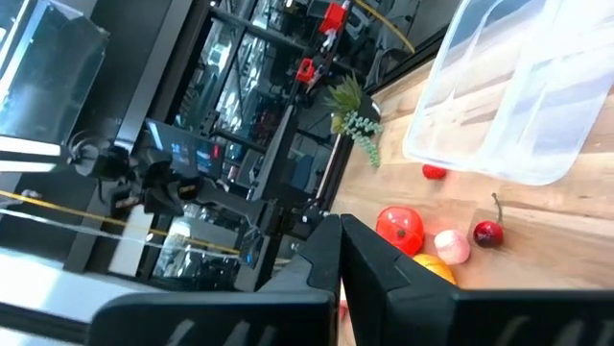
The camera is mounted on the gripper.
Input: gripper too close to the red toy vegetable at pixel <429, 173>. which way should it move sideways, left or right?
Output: Left
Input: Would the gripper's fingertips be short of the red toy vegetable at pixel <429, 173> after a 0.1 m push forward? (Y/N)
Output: Y
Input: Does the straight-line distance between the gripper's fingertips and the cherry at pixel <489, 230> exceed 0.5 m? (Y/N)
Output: N
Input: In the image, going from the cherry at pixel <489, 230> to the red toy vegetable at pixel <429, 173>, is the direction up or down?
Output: Up
